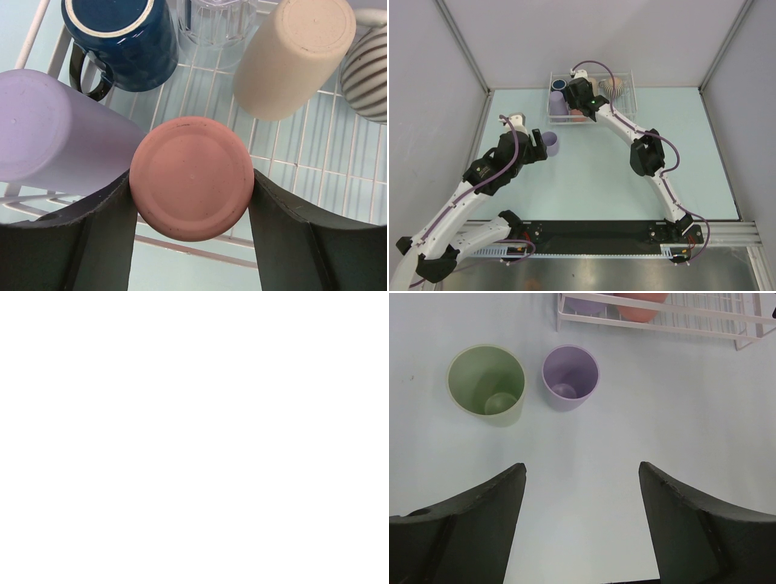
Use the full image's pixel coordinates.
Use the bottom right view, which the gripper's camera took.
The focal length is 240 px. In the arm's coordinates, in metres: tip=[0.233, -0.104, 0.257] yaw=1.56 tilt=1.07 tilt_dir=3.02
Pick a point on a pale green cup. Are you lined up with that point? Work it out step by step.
Pale green cup: pixel (486, 384)
Spot straight below the gripper: (553, 477)
Gap right in the picture ~ -0.104 m
Gap up in the picture ~ 0.134 m
Picture right, in the arm's axes = (cos(yaw), sin(yaw)) = (cos(1.56), sin(1.56)) = (0.011, 1.000)
Picture up, in the arm's axes = (-sin(yaw), cos(yaw)) = (-1.000, 0.011)
Move = gap right * picture right + gap up * picture up = -0.104 * (0.011, 1.000) + 0.134 * (-1.000, 0.011) = (-0.135, -0.103) m
Goal = tip + move = (0.233, -0.104) + (-0.135, -0.103) = (0.098, -0.207) m
Distance to move = sqrt((-0.135)**2 + (-0.103)**2) = 0.170 m
Lined up (within 0.02 m)? 0.170 >= 0.02, so no
